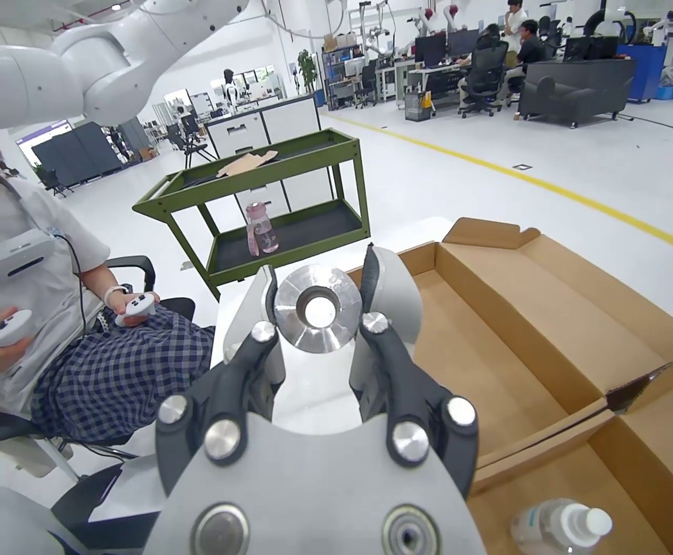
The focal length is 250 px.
Please estimate how far the green cart @ (263, 176) lies from the spot at (203, 317). No need to be exact.
Answer: approximately 1029 mm
Quick one: the green cart @ (263, 176) or the spot at (311, 480), which is farther out from the camera?
Answer: the green cart @ (263, 176)
From this vantage point, how far off is the spot at (161, 367)? No need to be exact.
Answer: approximately 468 mm
Tell me how far into the scene the spot at (203, 317) sits, measured from the camera. No need to be exact.
Answer: approximately 1455 mm
how far is the spot at (161, 367) from the spot at (225, 204) in real life
No need to be exact.
Answer: approximately 2736 mm
